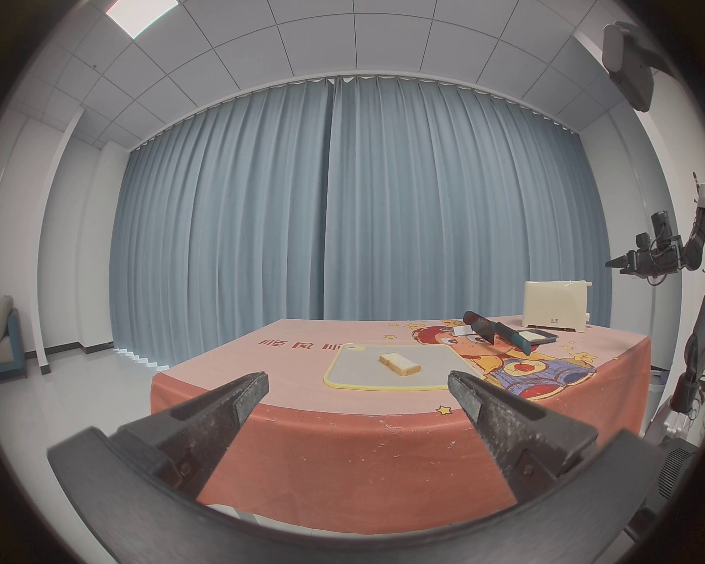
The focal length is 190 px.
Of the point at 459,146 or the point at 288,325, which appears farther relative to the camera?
the point at 459,146

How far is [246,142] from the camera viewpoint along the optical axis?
1.33 m

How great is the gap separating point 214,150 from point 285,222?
45.76 inches

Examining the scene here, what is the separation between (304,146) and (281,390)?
1.64 metres

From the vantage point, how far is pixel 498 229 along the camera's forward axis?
124.5cm

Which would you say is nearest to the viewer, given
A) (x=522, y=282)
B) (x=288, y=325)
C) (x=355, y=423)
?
(x=355, y=423)

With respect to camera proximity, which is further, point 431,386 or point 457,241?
point 457,241

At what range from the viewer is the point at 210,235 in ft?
4.39

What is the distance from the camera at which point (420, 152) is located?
1.28m

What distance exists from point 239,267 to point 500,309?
6.555 feet

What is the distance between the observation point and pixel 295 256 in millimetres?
1290

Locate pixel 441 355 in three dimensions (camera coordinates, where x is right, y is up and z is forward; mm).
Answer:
(191, -156, 376)

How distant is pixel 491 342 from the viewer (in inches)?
16.28

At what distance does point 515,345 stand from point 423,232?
1.08 m

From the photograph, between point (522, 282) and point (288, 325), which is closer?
point (288, 325)

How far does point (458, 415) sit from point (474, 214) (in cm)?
147.3

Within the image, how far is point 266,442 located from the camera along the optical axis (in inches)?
7.18

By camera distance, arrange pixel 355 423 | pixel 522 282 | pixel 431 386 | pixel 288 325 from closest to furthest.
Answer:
pixel 355 423 → pixel 431 386 → pixel 288 325 → pixel 522 282

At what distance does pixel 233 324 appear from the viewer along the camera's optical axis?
4.372ft

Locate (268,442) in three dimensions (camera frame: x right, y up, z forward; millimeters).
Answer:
(-102, -196, 182)

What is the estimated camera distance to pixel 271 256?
1.32 m

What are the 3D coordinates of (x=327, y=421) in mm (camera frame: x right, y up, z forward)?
(-29, -161, 194)

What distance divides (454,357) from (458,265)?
3.553 feet
